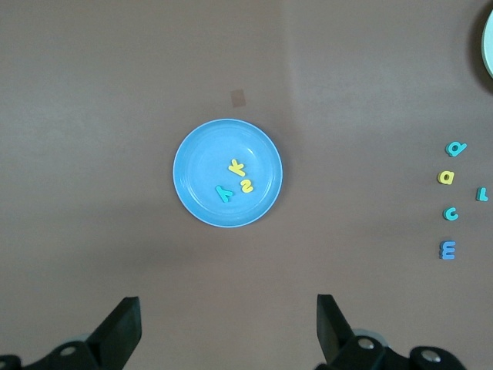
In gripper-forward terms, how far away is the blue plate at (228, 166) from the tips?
0.399 m
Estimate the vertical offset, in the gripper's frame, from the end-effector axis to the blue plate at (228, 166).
0.069 m up
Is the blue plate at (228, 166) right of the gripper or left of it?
left
